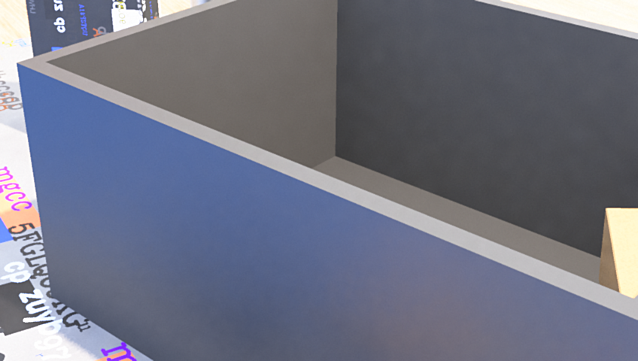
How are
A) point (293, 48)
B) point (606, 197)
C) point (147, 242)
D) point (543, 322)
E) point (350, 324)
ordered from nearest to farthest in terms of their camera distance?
point (543, 322)
point (350, 324)
point (147, 242)
point (606, 197)
point (293, 48)

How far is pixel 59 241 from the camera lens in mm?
629

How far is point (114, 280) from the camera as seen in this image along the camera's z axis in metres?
0.601

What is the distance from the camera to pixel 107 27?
821mm

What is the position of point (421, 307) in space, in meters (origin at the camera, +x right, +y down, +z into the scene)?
(0.045, 0.056, 0.431)

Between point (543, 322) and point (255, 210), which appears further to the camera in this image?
point (255, 210)

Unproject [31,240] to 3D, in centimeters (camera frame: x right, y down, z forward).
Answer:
(-21.5, 4.5, 73.0)

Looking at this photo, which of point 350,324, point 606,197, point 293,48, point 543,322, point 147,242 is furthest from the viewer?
point 293,48

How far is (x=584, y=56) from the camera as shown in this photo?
2.156ft

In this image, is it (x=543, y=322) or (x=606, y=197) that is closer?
(x=543, y=322)

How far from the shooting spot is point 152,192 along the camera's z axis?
1.768 feet

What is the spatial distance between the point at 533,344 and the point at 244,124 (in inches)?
15.47

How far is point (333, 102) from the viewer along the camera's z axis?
2.703ft

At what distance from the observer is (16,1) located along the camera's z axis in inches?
130.16

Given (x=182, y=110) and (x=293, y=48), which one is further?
(x=293, y=48)

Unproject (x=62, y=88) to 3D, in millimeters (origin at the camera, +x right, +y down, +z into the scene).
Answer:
(-148, -53, 562)

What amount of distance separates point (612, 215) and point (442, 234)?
24.3cm

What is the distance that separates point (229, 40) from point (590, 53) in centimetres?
25.2

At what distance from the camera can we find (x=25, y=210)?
77.0 cm

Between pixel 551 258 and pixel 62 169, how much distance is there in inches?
13.72

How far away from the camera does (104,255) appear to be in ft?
1.961

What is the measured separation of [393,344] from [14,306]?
1.029 feet

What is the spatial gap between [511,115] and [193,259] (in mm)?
289
